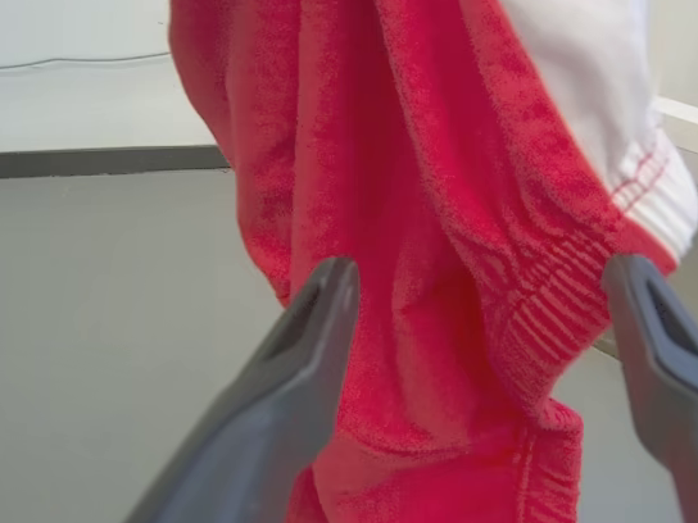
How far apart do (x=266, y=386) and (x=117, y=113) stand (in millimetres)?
1096

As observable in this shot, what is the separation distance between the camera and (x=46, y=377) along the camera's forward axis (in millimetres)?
761

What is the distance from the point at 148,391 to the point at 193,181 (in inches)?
16.86

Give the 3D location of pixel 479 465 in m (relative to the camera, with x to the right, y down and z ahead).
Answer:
(0.033, 0.053, 0.162)

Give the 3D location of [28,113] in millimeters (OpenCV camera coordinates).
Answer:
(-503, -237, 1076)

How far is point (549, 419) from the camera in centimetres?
14.5

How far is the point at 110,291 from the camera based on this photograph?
86.7 cm

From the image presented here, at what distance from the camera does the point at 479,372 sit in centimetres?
15.0

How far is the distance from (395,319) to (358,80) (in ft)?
0.185

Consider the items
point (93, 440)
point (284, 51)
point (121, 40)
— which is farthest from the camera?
point (121, 40)

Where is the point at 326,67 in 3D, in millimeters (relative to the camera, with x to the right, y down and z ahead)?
(-5, -42, 138)

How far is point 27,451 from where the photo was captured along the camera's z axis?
685 millimetres

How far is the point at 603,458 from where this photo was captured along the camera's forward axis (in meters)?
0.625

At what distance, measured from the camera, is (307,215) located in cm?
15.1

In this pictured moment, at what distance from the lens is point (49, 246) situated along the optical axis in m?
0.946

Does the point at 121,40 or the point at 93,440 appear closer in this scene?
the point at 93,440

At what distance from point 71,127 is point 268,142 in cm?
105.3

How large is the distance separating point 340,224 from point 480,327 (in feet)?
0.135

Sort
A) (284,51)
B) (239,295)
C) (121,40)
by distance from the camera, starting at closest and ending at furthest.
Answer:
(284,51) < (239,295) < (121,40)

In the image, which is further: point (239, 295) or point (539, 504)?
point (239, 295)

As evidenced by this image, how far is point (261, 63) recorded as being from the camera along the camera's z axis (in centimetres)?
14.8
